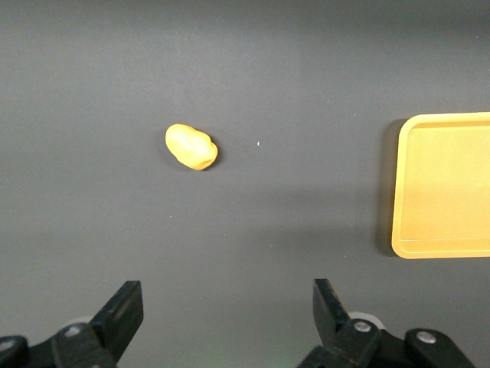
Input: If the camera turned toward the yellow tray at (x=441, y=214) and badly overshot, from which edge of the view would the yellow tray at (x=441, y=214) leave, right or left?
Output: left
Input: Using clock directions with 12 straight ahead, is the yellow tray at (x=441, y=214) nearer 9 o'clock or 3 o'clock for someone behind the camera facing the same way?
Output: 3 o'clock
